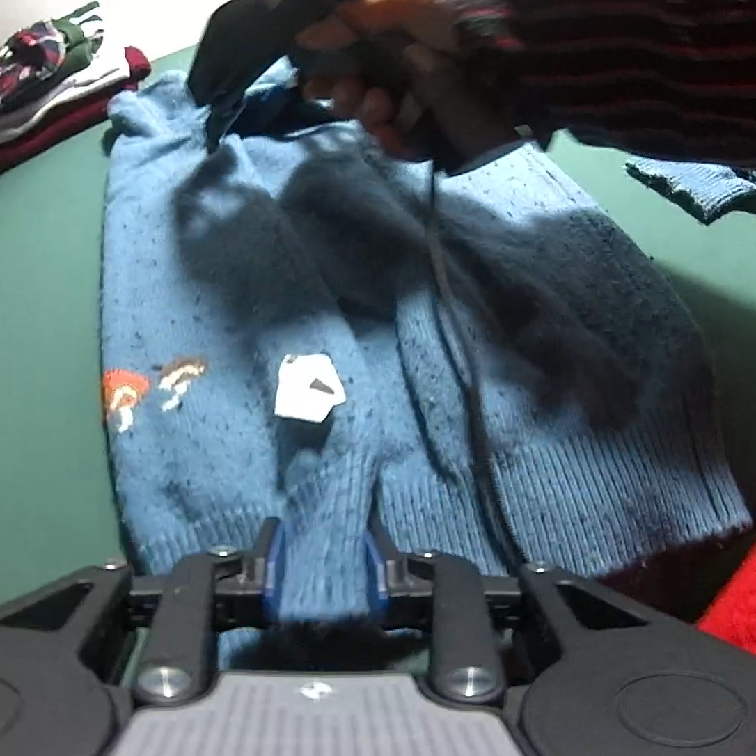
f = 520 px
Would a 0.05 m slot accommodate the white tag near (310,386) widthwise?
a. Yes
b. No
a
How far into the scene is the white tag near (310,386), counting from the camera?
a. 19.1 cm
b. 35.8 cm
a
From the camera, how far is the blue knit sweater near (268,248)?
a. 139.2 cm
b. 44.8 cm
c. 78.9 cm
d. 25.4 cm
d
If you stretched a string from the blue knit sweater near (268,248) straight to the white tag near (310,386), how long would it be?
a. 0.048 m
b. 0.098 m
b
